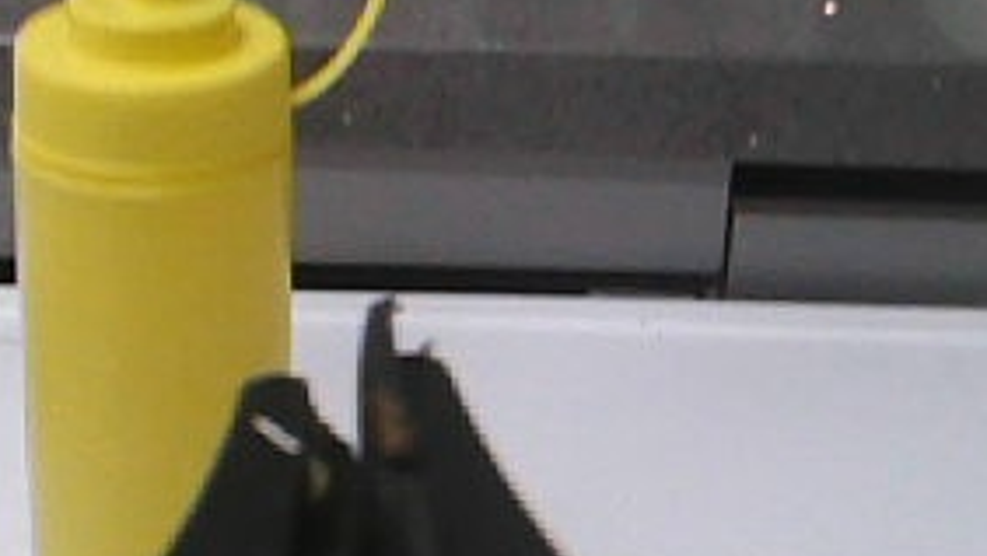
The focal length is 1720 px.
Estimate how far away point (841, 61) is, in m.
0.568
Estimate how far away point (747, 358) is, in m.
0.572
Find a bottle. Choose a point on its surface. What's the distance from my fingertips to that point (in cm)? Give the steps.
Where the fingertips would meet: pixel (362, 501), depth ≈ 11.7 cm
Bottle: pixel (155, 96), depth ≈ 35.4 cm
Ahead = object depth - fingertip depth = 35.4 - 11.7 = 23.7 cm
Right of the fingertips ≈ -3.6 cm
Down from the fingertips ≈ -1.8 cm
Distance = sqrt(ahead^2 + right^2 + down^2) = sqrt(23.7^2 + (-3.6)^2 + (-1.8)^2) = 24.0 cm
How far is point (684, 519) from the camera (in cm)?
49.0
